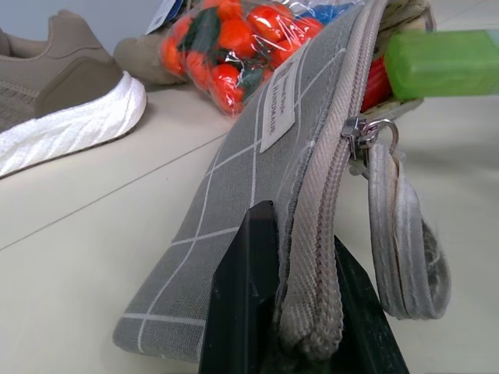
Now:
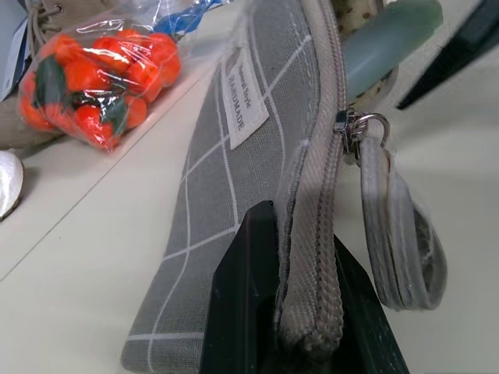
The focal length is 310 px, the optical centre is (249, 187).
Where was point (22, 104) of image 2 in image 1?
[167, 43]
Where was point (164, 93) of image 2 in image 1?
hidden
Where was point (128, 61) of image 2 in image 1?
[279, 36]
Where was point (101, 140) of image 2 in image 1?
[231, 102]
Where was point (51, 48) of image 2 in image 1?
[216, 1]
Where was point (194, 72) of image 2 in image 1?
hidden
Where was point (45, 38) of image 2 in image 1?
out of view
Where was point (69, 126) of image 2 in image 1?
[203, 78]
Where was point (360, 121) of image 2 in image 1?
on the gripper
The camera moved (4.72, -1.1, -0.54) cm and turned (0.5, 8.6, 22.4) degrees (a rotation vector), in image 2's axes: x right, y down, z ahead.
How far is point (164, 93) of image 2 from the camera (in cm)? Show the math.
Same point in image 1: hidden, so can't triangulate
Estimated depth ≈ 34.0 cm
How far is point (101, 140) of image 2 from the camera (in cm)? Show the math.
Same point in image 1: (231, 102)
Lens distortion: small
Without the rotation = (231, 102) rotated by (-0.5, -8.6, -22.4) degrees = (153, 125)
Shift in x = 153 − 101 = 52 px
Pixels from centre = 153 − 249 = -96 px
Depth = (focal length × move right − pixels from centre × move ahead) ÷ shift = (310 × 4.72 − (-96) × (-0.54)) ÷ 52 = (1463.2 − 51.84) ÷ 52 = 1411.36 ÷ 52 = 27.1 cm
